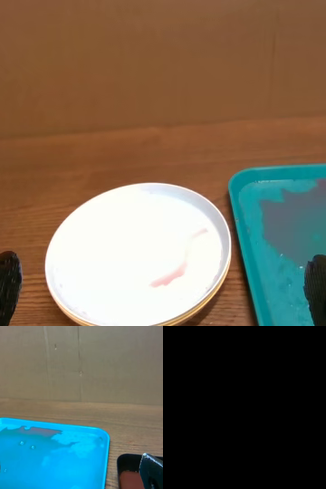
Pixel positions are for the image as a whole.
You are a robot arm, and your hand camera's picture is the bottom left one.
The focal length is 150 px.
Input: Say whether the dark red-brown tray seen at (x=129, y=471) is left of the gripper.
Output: no
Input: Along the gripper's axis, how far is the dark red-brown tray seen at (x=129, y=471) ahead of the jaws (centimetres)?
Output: It's 14.8 cm.
